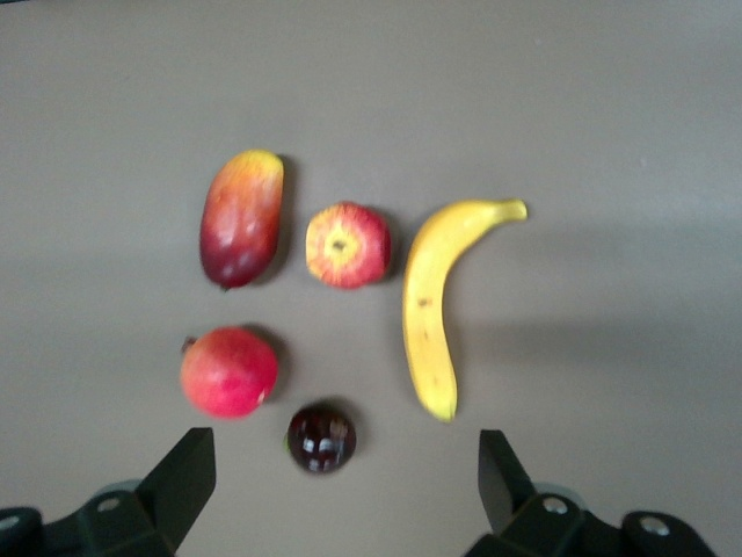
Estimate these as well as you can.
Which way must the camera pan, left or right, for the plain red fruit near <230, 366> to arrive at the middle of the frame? Left
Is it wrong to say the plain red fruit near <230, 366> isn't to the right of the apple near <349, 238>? No
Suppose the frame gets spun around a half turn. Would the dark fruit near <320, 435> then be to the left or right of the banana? Right
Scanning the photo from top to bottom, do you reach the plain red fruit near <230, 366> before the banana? No
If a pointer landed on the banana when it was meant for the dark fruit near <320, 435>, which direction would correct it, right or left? Left
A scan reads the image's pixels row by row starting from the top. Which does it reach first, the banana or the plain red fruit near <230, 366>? The banana
